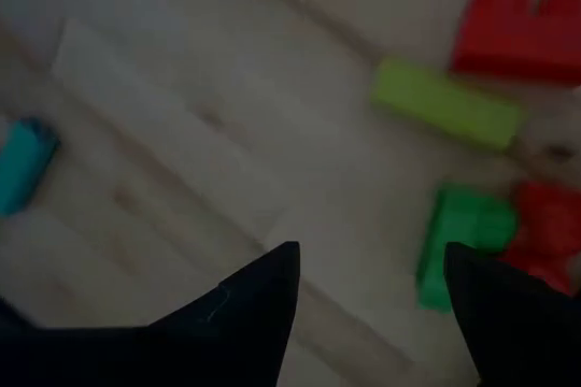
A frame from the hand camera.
[request] To slide the chunky green block near column 479, row 117 toward the centre of the photo, which side of it should you push on, left or right?
A. right B. left
[reply] A
[request] If the photo were flipped upside down, which of the red block near column 552, row 44 or the chunky green block near column 479, row 117 would end up nearer the bottom edge?
A. the red block B. the chunky green block
[reply] A
